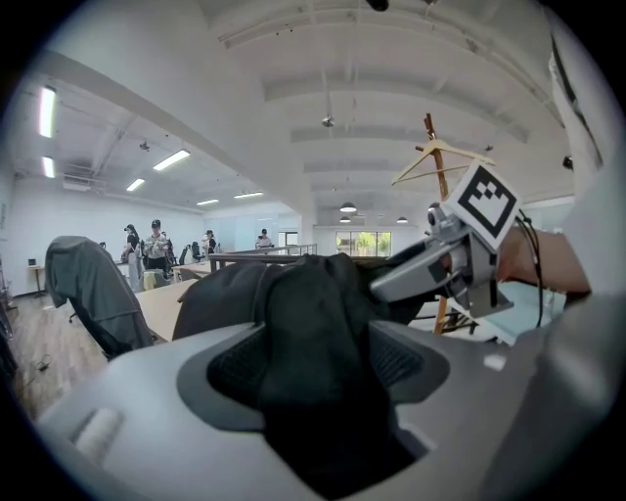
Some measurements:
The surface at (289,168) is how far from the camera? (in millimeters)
approximately 3445 millimeters
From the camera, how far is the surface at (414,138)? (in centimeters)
approximately 284.2 centimeters
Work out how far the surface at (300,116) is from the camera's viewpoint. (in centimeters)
approximately 249.9 centimeters
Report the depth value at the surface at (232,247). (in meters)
approximately 5.618 meters
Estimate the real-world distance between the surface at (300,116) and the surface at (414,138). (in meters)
approximately 2.860 meters
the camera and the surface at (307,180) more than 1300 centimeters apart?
no
